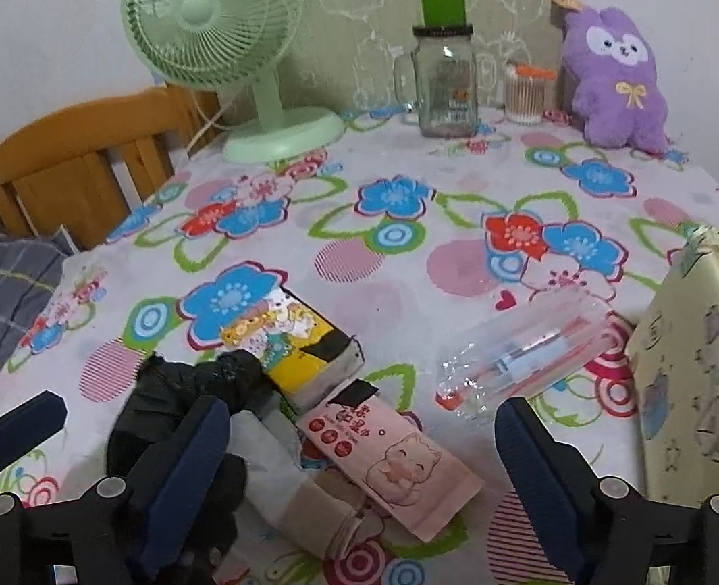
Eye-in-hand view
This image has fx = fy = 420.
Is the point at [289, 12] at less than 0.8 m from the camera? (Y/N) Y
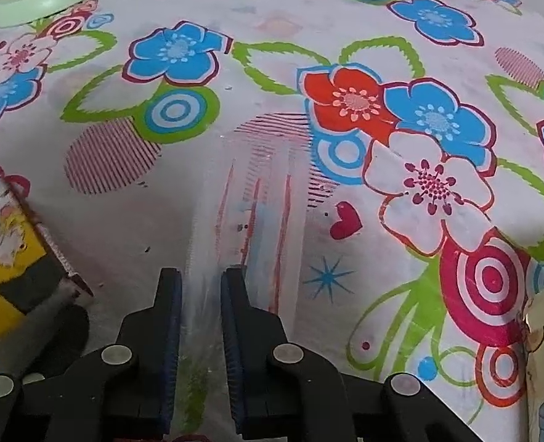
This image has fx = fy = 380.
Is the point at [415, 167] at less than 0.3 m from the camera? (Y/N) Y
